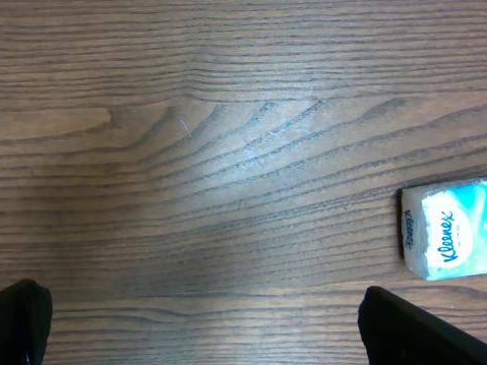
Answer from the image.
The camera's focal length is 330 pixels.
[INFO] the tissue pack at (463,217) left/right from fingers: 6 inches right
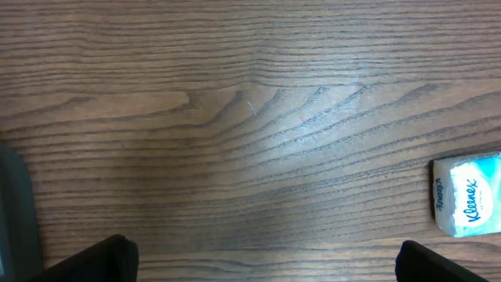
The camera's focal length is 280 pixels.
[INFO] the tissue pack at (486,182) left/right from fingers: 6 inches right
